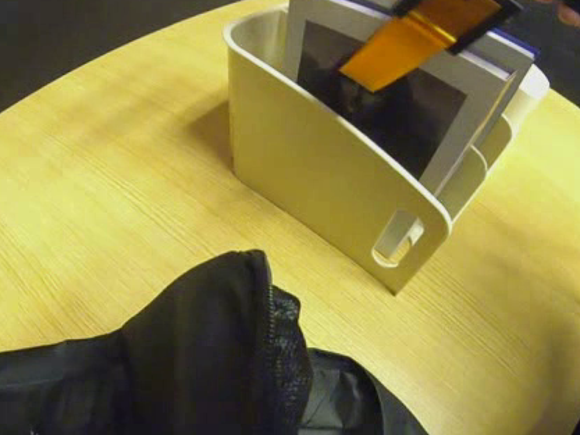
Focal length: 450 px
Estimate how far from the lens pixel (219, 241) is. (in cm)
Somewhere near 42.1cm.
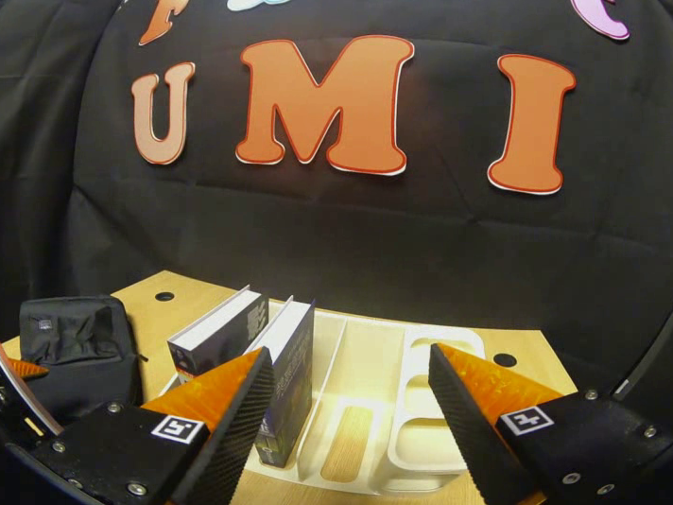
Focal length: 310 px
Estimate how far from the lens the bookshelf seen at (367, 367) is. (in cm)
Somewhere near 40.9cm.
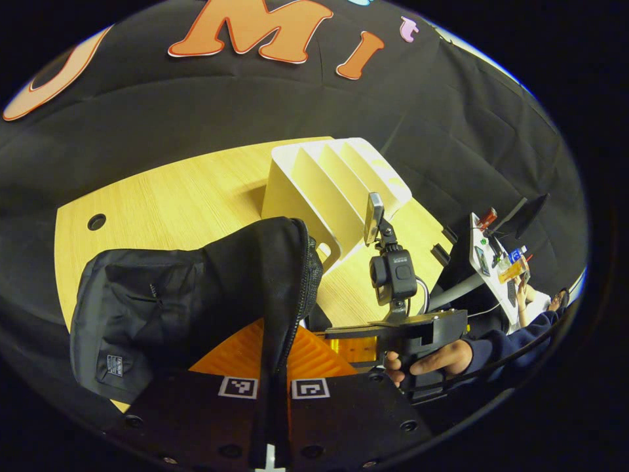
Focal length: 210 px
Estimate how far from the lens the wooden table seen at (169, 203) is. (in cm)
Somewhere near 40.8cm.
